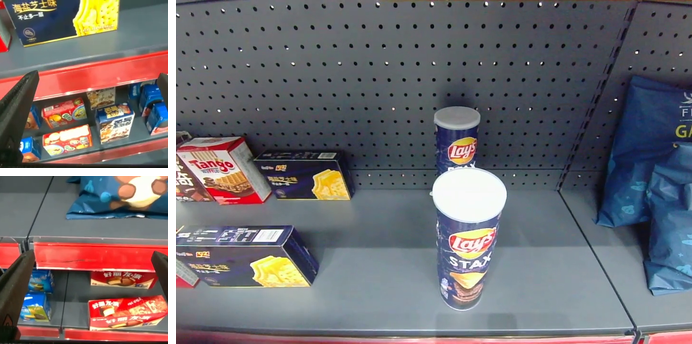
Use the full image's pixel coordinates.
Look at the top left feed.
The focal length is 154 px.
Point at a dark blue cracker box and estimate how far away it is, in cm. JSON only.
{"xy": [62, 18], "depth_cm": 22.9}
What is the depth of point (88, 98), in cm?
54.6
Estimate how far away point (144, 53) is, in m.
0.229
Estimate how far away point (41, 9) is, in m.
0.214
